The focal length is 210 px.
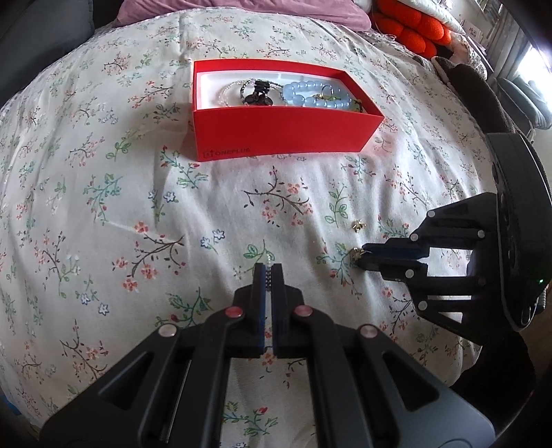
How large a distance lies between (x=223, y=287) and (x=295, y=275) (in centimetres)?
5.2

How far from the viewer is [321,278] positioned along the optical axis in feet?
0.496

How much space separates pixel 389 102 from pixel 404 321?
337 mm

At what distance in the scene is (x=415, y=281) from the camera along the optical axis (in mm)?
121

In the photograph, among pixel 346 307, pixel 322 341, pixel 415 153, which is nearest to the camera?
pixel 322 341

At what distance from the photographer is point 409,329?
5.45 inches

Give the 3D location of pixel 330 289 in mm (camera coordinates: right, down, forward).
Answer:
(48, 55, 148)

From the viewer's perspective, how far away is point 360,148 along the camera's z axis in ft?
0.695

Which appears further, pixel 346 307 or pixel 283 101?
pixel 283 101

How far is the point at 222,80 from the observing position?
0.582 feet

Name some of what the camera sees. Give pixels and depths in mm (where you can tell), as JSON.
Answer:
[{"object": "dark garment", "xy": [473, 90]}, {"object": "blue bead bracelet", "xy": [310, 94]}, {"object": "red open box", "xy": [283, 134], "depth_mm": 171}, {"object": "small gold hoop earring", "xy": [354, 255]}]

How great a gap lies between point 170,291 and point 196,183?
0.086m

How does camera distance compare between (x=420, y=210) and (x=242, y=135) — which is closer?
(x=242, y=135)

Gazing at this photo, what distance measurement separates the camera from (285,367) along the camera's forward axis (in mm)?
118

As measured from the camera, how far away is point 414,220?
0.618 ft

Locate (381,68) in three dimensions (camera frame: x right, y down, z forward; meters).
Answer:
(0.260, -0.338, 0.342)

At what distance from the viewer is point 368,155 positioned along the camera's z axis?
0.216m

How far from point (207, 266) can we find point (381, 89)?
1.319 feet
